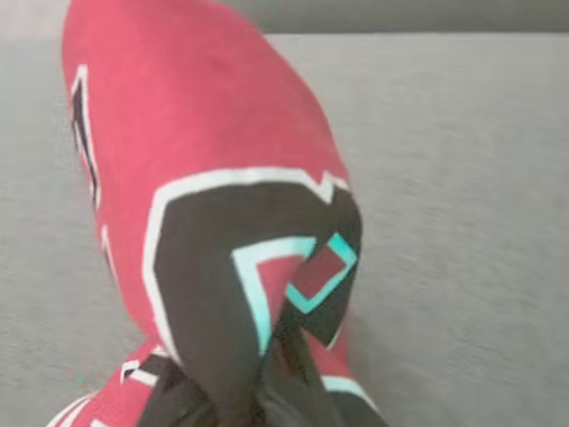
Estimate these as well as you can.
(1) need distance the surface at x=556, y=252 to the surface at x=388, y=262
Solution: about 7.5 cm
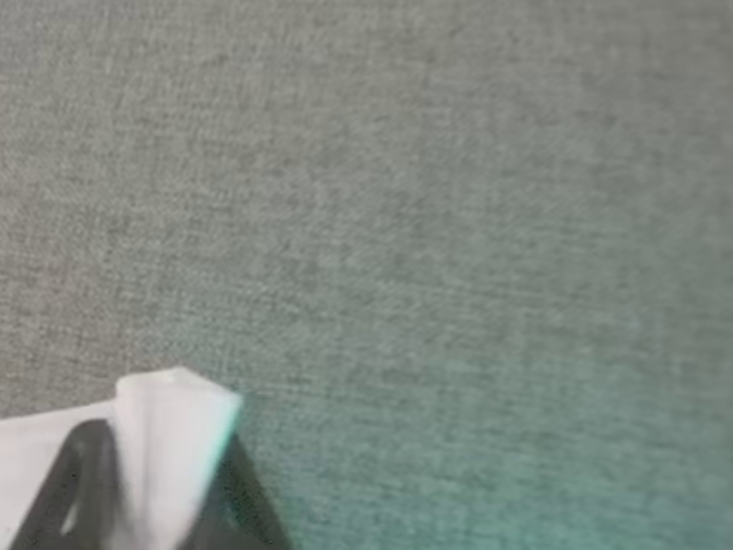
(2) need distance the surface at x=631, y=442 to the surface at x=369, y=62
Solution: about 6.6 cm
